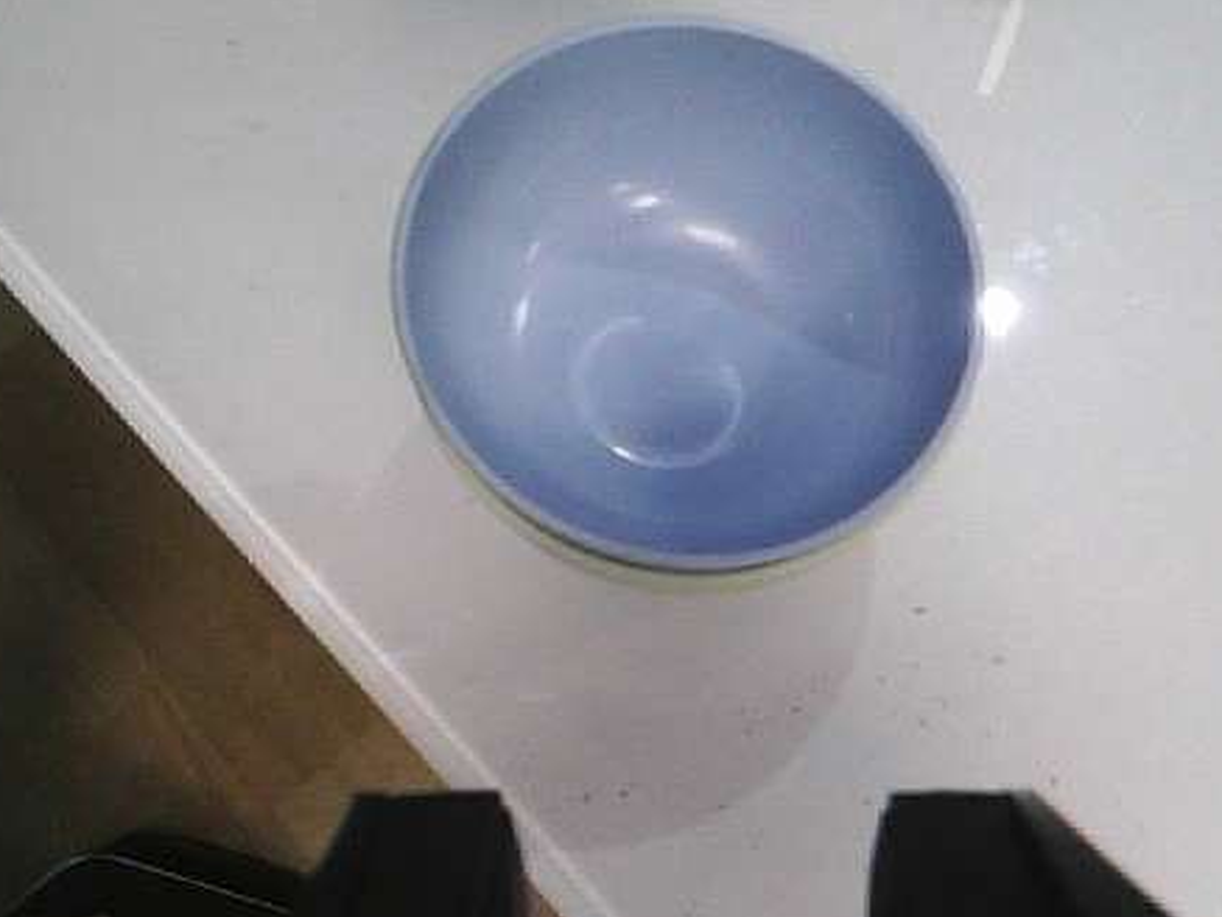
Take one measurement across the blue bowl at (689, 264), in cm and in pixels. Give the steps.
True span ~ 13.2 cm
Edge pixels: (482, 89), (891, 498)
Span in pixels = sqrt((891 - 482)**2 + (498 - 89)**2) = 578 px
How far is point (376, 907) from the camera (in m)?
0.09
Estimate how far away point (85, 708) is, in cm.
119.1
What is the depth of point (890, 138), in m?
0.33
